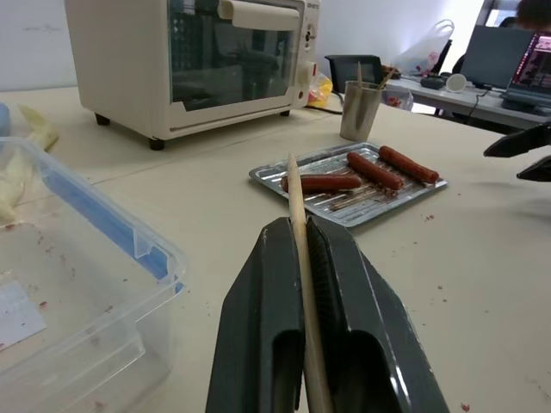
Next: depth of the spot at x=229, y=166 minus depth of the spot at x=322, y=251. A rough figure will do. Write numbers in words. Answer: Thirty-three centimetres.
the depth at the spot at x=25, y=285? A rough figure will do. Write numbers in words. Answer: Twenty-one centimetres.
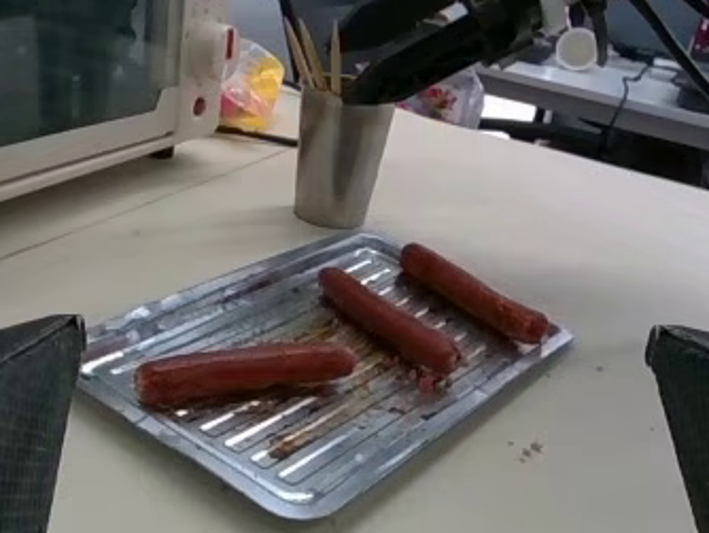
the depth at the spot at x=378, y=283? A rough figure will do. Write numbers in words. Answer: Forty-five centimetres.
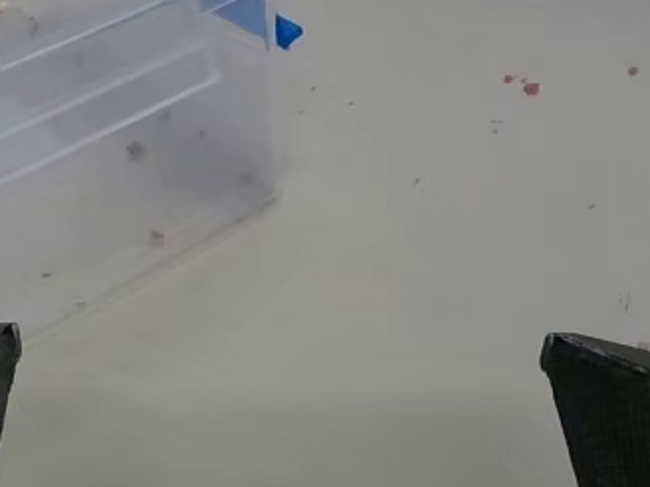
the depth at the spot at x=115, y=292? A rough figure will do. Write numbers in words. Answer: Nineteen centimetres.
